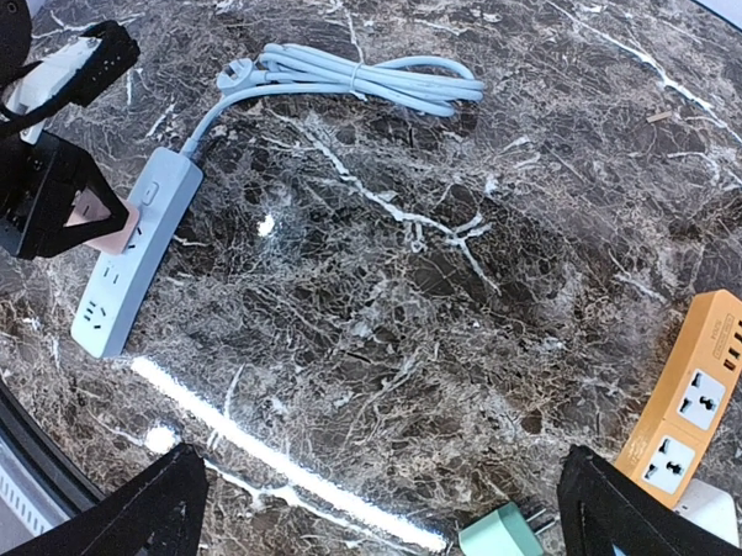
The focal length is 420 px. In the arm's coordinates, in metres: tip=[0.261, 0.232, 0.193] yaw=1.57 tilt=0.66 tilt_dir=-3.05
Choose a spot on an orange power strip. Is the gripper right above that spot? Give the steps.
Orange power strip: at (678, 423)
Going straight down, the gripper lands at: (406, 396)
Error right in the picture ~ 0.185 m
Error up in the picture ~ -0.029 m
Picture right, in the arm's axes = (cos(yaw), sin(yaw)) = (cos(1.57), sin(1.57)) = (0.001, 1.000)
Picture up, in the arm's axes = (-sin(yaw), cos(yaw)) = (-1.000, 0.001)
Move = error right * picture right + error up * picture up = 0.185 * (0.001, 1.000) + (-0.029) * (-1.000, 0.001) = (0.029, 0.185) m
Goal = tip + move = (0.261, 0.232) + (0.029, 0.185) = (0.290, 0.417) m
Length of the move = sqrt(0.029**2 + 0.185**2) = 0.187 m
Lined up (within 0.02 m)? 0.187 >= 0.02, so no
